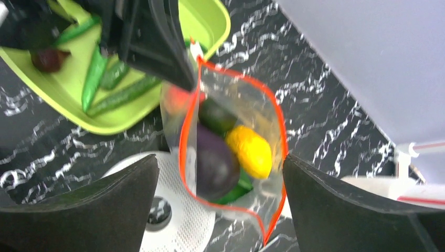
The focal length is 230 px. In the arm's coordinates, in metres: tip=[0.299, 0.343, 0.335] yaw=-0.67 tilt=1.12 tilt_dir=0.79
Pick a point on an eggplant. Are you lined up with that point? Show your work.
Eggplant: pixel (215, 160)
Spot straight below the gripper: (192, 166)
Error right in the picture ≈ 0.028 m
Error up in the picture ≈ 0.008 m
Picture right, in the arm's axes = (cos(yaw), sin(yaw)) = (cos(-0.67), sin(-0.67)) = (0.784, -0.621)
Picture up, in the arm's axes = (-sin(yaw), cos(yaw)) = (0.621, 0.784)
Move = error right * picture right + error up * picture up = 0.028 * (0.784, -0.621) + 0.008 * (0.621, 0.784) = (0.027, -0.011) m
Target = tip + move = (0.299, 0.343) + (0.027, -0.011) = (0.326, 0.332) m
Distance to move = sqrt(0.027^2 + (-0.011)^2) = 0.029 m
Lined up (within 0.02 m)? 0.029 >= 0.02, so no
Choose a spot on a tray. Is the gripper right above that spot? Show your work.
Tray: pixel (210, 21)
Spot straight below the gripper: (192, 166)
Error right in the picture ≈ 0.051 m
Error up in the picture ≈ 0.329 m
Picture right, in the arm's axes = (cos(yaw), sin(yaw)) = (cos(-0.67), sin(-0.67)) = (0.784, -0.621)
Picture up, in the arm's axes = (-sin(yaw), cos(yaw)) = (0.621, 0.784)
Move = error right * picture right + error up * picture up = 0.051 * (0.784, -0.621) + 0.329 * (0.621, 0.784) = (0.244, 0.226) m
Target = tip + move = (0.299, 0.343) + (0.244, 0.226) = (0.543, 0.569) m
Distance to move = sqrt(0.244^2 + 0.226^2) = 0.333 m
Lined up (within 0.02 m)? 0.333 >= 0.02, so no
